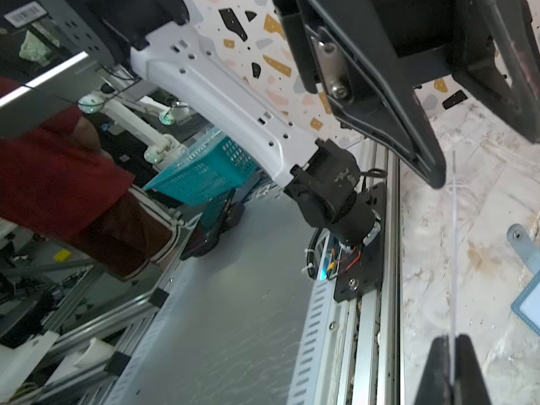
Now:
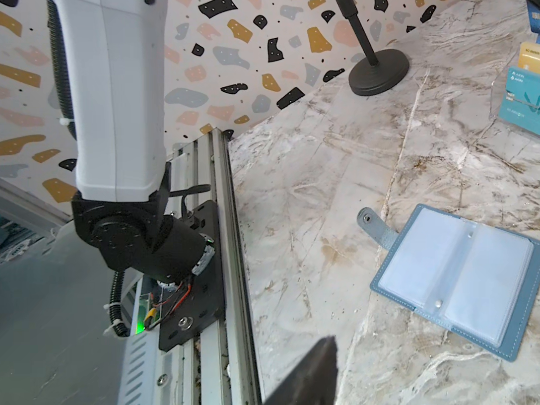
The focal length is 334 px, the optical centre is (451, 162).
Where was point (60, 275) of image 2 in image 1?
[282, 217]
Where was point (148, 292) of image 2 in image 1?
[331, 247]
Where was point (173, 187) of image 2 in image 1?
[358, 168]
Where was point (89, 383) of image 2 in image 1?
[288, 307]
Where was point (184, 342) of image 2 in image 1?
[350, 300]
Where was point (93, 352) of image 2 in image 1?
[293, 283]
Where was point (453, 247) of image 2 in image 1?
out of view
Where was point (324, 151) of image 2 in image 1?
[480, 155]
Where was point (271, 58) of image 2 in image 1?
hidden
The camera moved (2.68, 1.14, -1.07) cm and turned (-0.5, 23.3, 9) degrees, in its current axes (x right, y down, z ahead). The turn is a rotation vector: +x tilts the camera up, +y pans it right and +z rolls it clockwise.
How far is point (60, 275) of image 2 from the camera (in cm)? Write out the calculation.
In image 1: (282, 217)
Lens distortion: small, but non-square pixels can throw off triangulation
Depth by eye ≈ 49.5 cm
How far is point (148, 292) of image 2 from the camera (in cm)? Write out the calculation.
In image 1: (331, 247)
Lens distortion: small, but non-square pixels can throw off triangulation
Depth by eye ≈ 42.3 cm
